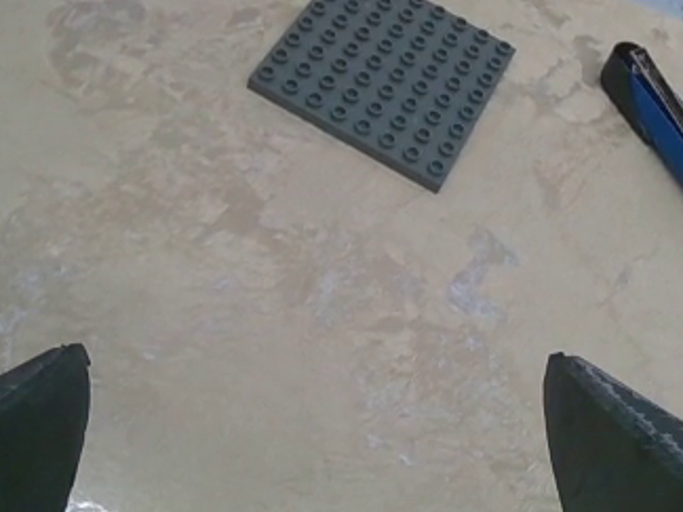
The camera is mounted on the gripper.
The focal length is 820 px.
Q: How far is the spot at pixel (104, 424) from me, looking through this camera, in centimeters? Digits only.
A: 37.6
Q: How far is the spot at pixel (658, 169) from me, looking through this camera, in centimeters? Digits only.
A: 51.9
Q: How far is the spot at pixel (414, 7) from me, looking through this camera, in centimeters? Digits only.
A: 52.6
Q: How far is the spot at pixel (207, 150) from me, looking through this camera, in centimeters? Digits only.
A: 45.4
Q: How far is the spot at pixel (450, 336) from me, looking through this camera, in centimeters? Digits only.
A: 43.3
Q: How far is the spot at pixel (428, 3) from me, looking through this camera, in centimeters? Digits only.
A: 53.0
